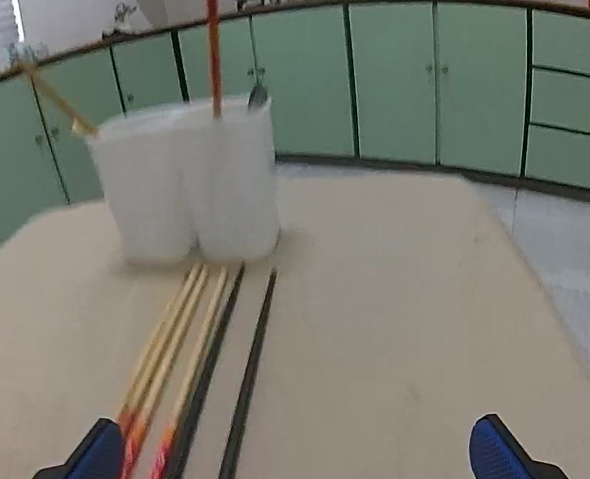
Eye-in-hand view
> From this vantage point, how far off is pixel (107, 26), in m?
Close to 2.244 m.
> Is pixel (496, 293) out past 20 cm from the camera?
yes
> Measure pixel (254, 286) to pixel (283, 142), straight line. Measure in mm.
Around 1870 mm.
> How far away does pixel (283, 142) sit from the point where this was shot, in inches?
I'd estimate 83.5 in.
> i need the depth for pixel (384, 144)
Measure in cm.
Approximately 187.5 cm.
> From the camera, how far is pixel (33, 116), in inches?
56.3 in, roughly.
